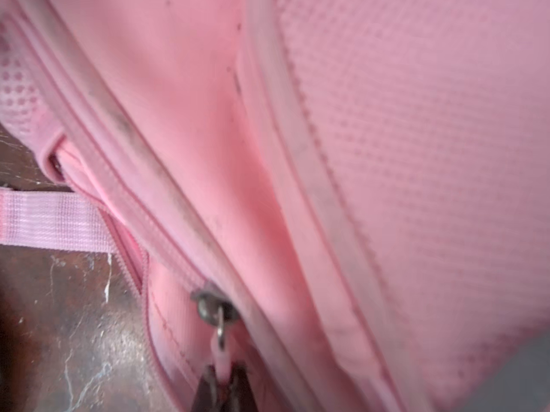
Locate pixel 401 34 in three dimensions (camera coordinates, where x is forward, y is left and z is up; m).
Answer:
(0.069, -0.026, 0.034)

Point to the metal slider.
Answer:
(211, 303)

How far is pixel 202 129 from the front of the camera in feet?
0.216

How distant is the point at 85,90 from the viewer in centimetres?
5.8

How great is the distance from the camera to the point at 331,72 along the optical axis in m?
0.064

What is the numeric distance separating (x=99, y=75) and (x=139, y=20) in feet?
0.052

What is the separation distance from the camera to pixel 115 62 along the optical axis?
0.202 ft

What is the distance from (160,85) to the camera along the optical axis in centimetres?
6.5

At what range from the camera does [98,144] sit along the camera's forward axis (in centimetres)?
5.9

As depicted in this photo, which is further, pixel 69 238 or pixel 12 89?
pixel 69 238

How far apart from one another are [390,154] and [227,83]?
39 mm

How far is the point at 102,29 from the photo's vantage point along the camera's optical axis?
61mm

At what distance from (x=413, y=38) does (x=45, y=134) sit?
0.095 metres

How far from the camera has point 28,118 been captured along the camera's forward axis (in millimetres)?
71

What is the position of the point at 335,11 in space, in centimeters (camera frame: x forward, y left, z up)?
(6.6, -1.2, 3.9)

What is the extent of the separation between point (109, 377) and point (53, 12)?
0.135 meters

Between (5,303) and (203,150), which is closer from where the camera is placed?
(203,150)
